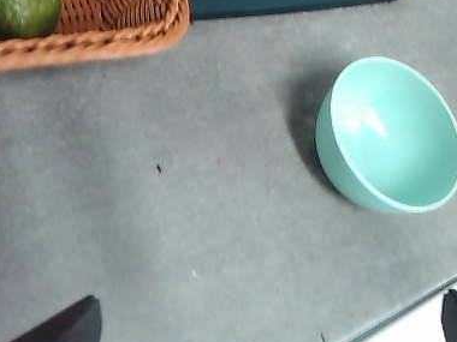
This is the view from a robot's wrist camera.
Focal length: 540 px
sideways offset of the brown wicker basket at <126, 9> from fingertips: 4 inches left
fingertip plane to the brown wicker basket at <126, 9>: 10 inches
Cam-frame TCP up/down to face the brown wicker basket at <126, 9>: Up
